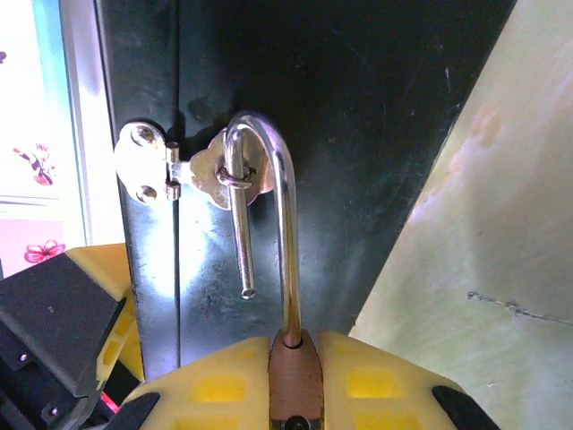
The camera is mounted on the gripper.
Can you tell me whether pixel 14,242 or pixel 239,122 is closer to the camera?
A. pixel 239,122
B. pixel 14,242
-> A.
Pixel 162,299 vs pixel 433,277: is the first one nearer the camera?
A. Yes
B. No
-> B.
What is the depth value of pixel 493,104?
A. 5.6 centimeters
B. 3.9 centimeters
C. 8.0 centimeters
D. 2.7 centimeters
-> C.
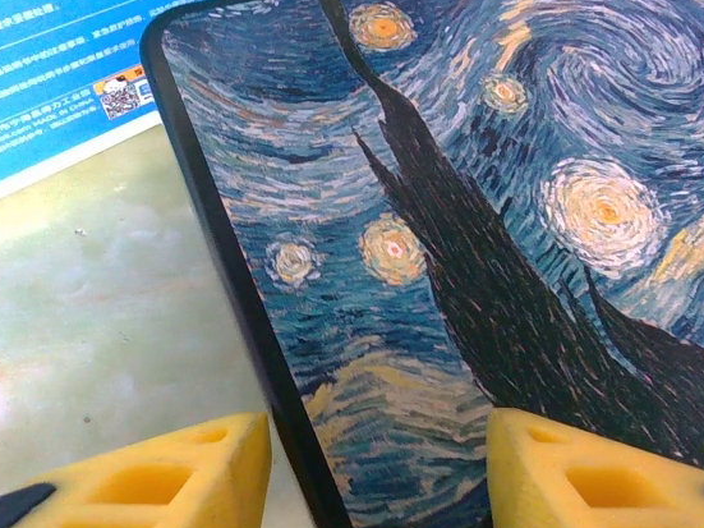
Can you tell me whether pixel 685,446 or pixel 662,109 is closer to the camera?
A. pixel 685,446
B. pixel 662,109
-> A.
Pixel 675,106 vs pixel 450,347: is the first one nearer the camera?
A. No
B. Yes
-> A.
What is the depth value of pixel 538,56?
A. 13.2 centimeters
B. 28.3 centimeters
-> A.
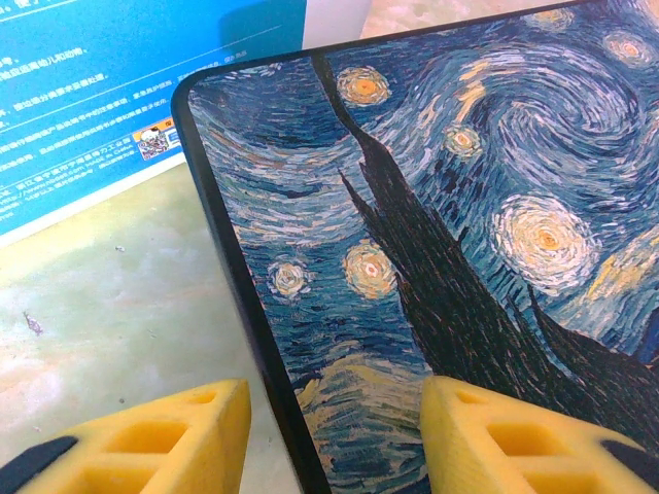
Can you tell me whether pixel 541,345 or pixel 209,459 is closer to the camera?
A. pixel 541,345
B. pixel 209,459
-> B.
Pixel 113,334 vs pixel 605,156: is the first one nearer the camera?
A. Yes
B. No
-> B.
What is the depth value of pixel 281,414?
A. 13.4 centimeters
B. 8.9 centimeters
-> B.
